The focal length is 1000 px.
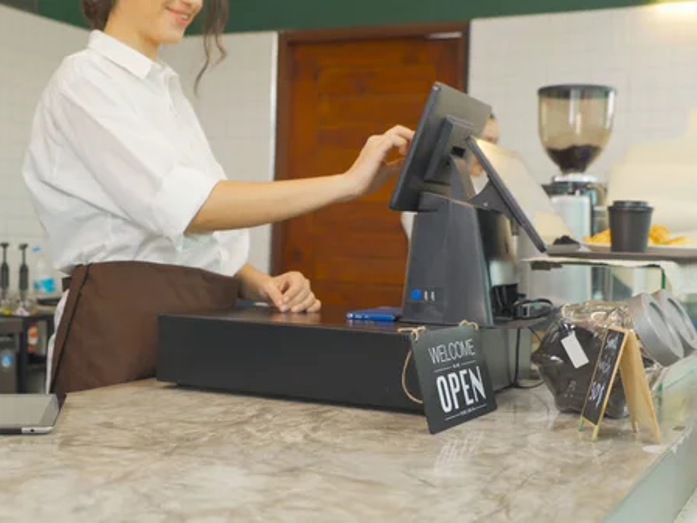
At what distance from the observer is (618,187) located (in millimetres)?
3746

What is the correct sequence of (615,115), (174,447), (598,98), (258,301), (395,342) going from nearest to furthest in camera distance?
1. (174,447)
2. (395,342)
3. (258,301)
4. (598,98)
5. (615,115)

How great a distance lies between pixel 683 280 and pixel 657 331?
0.53m

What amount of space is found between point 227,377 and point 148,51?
0.68 metres

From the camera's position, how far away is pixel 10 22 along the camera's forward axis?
462cm

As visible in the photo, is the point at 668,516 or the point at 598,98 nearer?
the point at 668,516

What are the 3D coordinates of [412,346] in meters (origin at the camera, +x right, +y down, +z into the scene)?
(0.08, 0.11, 1.23)

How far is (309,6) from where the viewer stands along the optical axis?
205 inches

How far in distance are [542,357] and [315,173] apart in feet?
12.9

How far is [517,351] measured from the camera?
5.28ft

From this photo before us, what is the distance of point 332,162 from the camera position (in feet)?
17.1

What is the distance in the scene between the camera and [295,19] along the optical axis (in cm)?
523

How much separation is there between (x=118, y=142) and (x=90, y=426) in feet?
1.80

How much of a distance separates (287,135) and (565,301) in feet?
11.7

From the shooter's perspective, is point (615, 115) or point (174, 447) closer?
point (174, 447)

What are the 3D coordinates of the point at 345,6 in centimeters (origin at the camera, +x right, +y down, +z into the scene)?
(-2, -130, 510)

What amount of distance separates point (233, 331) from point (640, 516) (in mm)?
647

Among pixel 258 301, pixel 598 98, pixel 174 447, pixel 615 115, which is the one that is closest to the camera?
pixel 174 447

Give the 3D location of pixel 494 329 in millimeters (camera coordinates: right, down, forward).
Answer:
(218, 102, 1497)

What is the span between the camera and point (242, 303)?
1940 millimetres

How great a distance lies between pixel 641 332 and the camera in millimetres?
1322

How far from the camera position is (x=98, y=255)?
5.75 feet

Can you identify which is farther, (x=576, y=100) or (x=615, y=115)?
(x=615, y=115)
